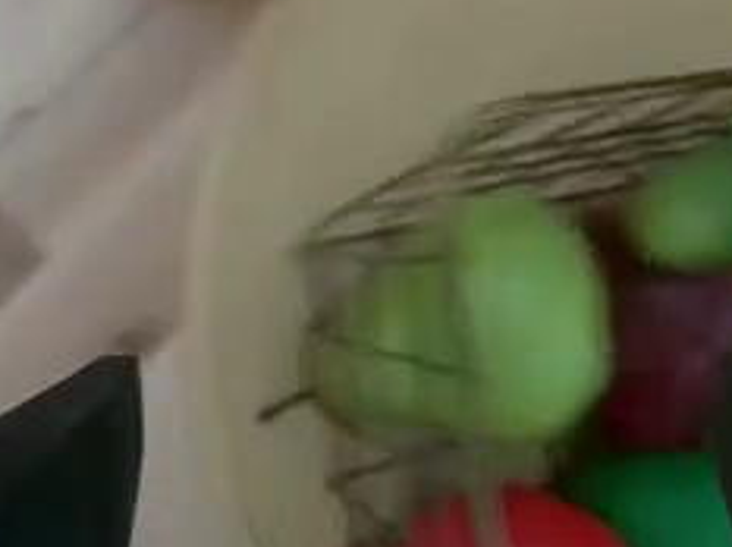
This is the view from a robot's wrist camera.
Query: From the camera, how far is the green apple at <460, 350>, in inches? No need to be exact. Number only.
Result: 11
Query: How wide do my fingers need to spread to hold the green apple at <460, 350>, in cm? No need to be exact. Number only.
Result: 8
